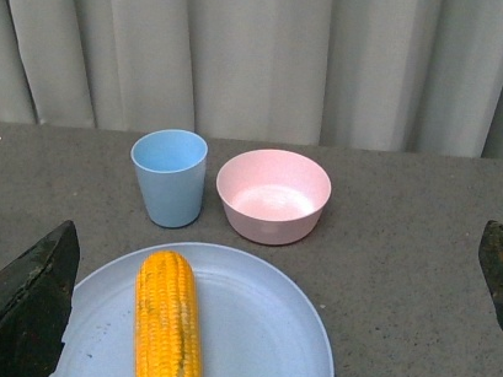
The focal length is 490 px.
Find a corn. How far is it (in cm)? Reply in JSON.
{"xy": [167, 307], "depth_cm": 36.6}
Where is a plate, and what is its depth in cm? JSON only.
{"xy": [266, 344], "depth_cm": 39.1}
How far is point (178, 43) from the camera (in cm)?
60.5
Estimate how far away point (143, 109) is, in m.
0.66
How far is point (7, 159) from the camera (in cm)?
62.7
